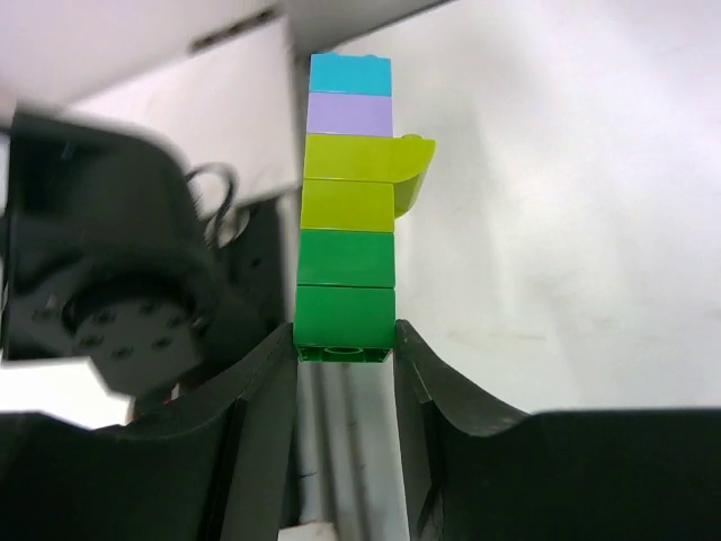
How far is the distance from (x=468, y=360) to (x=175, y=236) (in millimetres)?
147

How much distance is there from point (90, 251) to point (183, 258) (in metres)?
0.03

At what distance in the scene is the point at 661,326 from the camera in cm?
20.0

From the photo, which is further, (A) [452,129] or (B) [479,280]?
(A) [452,129]

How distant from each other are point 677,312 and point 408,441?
0.17 metres

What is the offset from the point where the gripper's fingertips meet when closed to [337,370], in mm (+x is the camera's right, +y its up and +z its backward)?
(-9, -34, -96)

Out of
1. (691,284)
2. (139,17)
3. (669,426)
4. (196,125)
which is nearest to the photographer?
(669,426)

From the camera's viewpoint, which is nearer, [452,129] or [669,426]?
[669,426]

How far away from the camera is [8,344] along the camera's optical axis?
0.15 metres

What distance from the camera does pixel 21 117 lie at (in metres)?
0.15

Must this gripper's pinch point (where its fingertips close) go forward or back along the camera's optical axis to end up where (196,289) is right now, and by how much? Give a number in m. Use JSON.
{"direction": "forward", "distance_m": 0.020}

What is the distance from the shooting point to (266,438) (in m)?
0.10

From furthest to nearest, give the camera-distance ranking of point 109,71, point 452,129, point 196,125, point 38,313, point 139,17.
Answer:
point 109,71 → point 139,17 → point 196,125 → point 452,129 → point 38,313

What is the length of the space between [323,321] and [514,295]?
12.7 centimetres

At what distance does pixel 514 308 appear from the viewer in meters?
0.23

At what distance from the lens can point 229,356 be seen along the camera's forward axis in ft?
0.73

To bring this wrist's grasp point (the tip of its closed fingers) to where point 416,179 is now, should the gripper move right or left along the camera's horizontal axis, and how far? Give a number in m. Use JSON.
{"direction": "right", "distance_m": 0.024}

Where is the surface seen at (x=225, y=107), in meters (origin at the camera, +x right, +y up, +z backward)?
(-0.114, 0.138, -0.369)

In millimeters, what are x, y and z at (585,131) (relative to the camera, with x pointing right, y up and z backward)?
(129, 82, -255)

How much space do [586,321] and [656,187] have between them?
3.26 inches

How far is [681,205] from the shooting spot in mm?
220

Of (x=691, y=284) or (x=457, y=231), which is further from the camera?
(x=457, y=231)

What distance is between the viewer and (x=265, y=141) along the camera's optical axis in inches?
13.17

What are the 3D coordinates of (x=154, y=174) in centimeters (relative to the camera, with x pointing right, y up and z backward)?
(-7.9, 3.8, -16.9)

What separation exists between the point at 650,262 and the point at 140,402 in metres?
0.25

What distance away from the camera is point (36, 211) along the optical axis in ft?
0.43

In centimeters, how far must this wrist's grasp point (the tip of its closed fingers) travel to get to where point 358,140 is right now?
6.7
